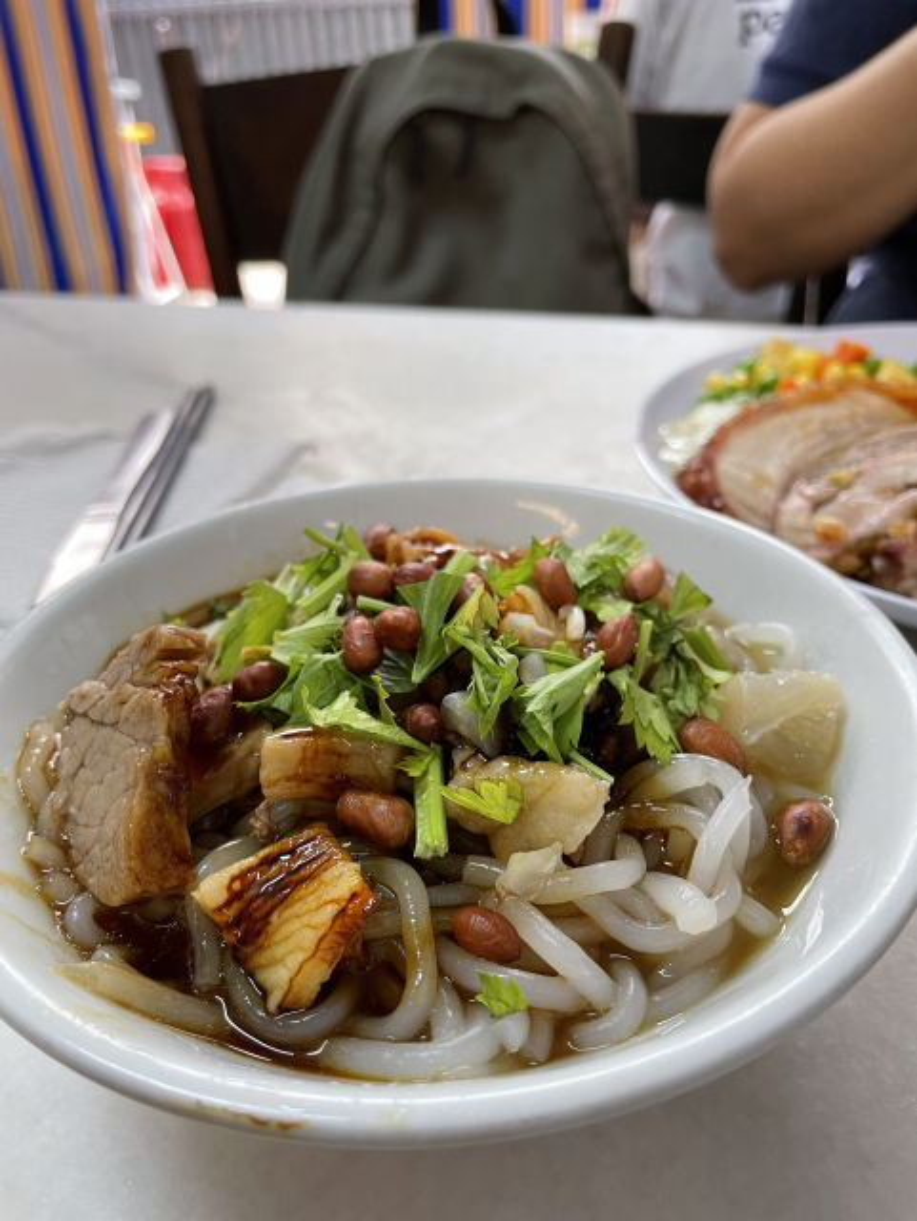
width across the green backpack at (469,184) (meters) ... 0.29
